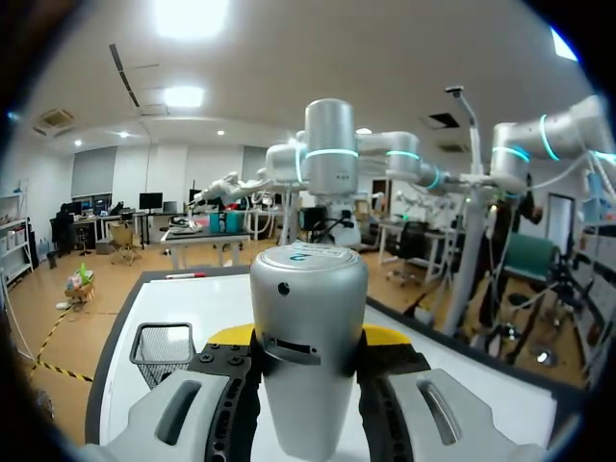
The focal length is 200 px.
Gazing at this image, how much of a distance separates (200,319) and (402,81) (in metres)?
2.863

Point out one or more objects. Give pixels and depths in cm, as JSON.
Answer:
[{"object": "probe", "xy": [308, 337], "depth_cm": 7.0}, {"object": "basket", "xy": [162, 349], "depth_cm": 16.1}]

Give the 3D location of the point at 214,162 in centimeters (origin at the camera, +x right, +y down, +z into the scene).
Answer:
(-248.1, -191.1, 444.5)

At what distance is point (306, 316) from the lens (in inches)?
2.70

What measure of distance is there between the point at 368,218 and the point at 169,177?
4.814 m

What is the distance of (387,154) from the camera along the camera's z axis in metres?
0.667

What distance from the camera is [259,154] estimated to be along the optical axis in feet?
16.677

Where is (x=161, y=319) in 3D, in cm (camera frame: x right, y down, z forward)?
(-33.5, 17.9, 33.2)

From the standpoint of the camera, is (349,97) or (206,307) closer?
(206,307)

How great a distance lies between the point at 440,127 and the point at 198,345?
161.55 inches

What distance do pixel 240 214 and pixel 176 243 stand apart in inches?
22.70

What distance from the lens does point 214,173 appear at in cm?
451.4

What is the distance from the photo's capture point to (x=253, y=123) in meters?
3.597

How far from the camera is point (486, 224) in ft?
2.449

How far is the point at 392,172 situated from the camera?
660 millimetres

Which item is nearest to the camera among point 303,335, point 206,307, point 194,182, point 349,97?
point 303,335

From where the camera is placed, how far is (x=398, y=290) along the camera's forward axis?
2.408 metres

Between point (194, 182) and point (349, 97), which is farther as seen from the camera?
point (194, 182)
